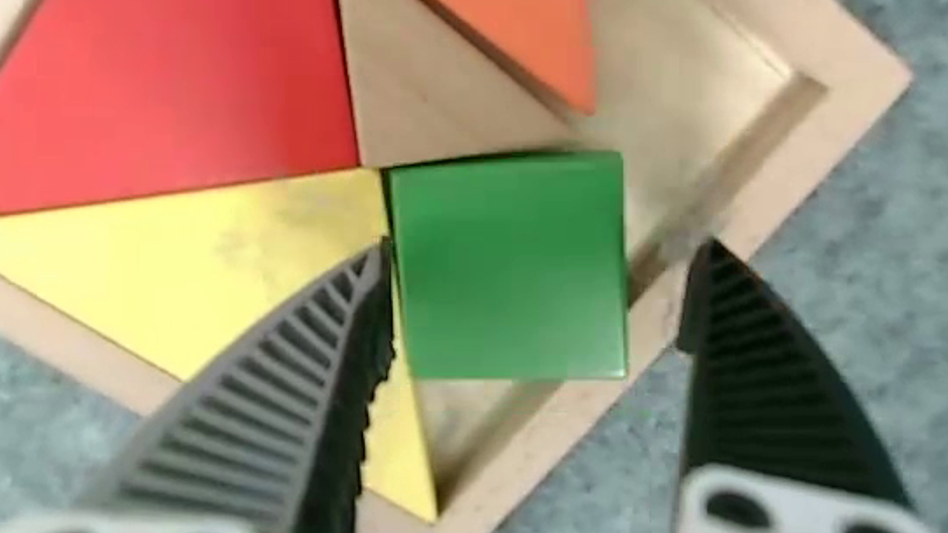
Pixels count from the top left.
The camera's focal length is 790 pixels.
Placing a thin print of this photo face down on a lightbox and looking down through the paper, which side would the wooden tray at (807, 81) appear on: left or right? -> left
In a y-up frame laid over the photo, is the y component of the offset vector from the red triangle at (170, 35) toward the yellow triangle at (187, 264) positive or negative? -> negative
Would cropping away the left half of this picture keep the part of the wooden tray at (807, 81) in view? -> yes
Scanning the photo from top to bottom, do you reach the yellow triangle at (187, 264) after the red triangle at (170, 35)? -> yes
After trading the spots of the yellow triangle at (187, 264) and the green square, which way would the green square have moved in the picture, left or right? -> left
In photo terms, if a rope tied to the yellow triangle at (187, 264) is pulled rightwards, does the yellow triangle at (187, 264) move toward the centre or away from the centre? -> toward the centre
